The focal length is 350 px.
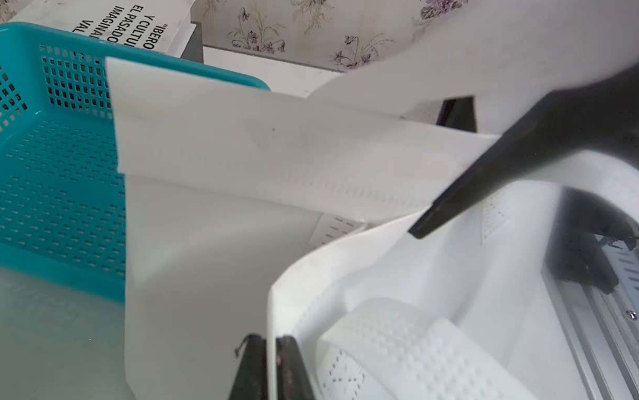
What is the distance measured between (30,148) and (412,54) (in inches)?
19.04

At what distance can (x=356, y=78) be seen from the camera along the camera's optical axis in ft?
0.314

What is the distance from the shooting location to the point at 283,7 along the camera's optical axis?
0.645m

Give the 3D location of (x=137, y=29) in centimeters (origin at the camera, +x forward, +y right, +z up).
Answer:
(44.6, -25.9, 22.6)

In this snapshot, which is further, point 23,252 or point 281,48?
point 281,48

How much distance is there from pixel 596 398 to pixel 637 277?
0.176 meters

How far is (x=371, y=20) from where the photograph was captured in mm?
660

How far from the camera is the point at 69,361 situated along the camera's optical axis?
0.283 meters

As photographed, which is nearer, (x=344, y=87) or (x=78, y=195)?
(x=344, y=87)

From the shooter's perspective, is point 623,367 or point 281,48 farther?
point 281,48

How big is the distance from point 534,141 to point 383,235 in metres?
0.051

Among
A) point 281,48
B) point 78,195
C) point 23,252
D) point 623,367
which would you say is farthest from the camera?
point 281,48

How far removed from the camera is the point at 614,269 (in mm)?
469

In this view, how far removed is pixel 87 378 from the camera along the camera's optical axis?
280 mm

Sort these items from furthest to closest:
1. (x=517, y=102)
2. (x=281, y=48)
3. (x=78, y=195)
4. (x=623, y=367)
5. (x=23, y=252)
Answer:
1. (x=281, y=48)
2. (x=623, y=367)
3. (x=78, y=195)
4. (x=23, y=252)
5. (x=517, y=102)

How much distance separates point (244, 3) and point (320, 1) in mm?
151

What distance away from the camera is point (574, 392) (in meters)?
0.375

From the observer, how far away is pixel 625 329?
1.400ft

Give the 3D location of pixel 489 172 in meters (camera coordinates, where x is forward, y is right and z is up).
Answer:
(0.107, 0.047, 0.008)

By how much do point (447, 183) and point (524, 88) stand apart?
3.4 centimetres

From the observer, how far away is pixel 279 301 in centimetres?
10.5

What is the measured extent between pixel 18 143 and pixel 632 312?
726 mm

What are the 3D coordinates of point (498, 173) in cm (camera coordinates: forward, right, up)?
(10.6, 5.0, 0.8)
